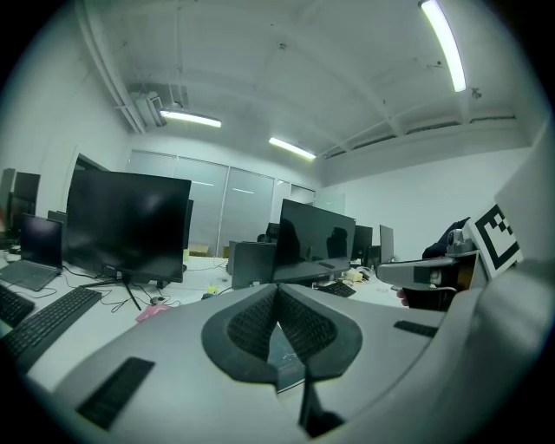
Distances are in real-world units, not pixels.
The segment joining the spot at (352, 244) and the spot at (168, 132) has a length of 428cm.
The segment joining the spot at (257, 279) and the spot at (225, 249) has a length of 205cm.
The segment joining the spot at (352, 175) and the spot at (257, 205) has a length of 286cm.
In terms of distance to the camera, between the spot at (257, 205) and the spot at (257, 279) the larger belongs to the spot at (257, 205).
